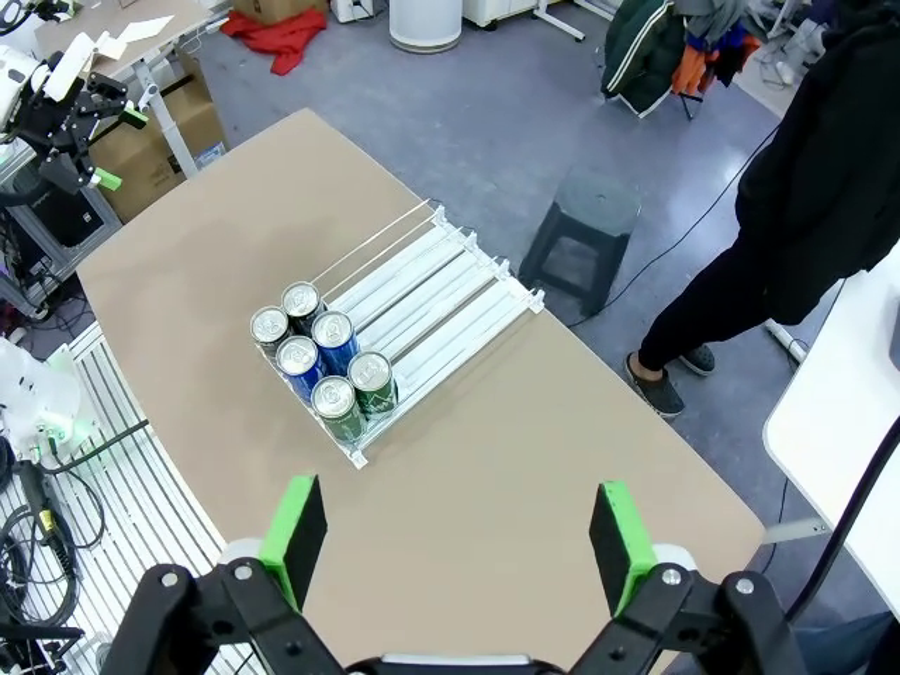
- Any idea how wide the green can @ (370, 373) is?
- About 0.046 metres across.
